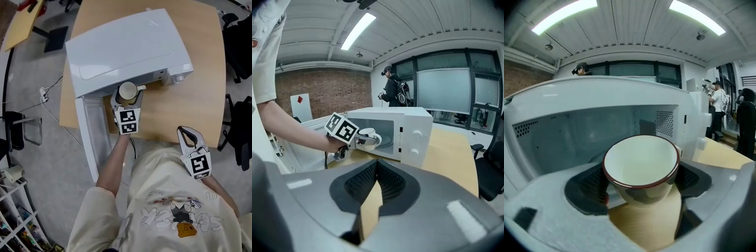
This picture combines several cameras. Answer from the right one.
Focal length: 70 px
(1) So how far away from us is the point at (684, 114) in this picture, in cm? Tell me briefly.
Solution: The camera is separated from the point at (684, 114) by 13.8 cm.
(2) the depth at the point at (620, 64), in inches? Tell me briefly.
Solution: The point at (620, 64) has a depth from the camera of 75.4 in.
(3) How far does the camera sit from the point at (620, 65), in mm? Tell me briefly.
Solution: Relative to the camera, the point at (620, 65) sits at a depth of 1917 mm.
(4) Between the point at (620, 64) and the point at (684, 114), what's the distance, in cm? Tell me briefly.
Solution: Measured in 3D, the distance from the point at (620, 64) to the point at (684, 114) is 261.1 cm.
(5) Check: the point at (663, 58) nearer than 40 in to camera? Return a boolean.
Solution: false
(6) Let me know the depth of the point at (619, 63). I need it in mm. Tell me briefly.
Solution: Seen from the camera, the point at (619, 63) lies at a depth of 1900 mm.
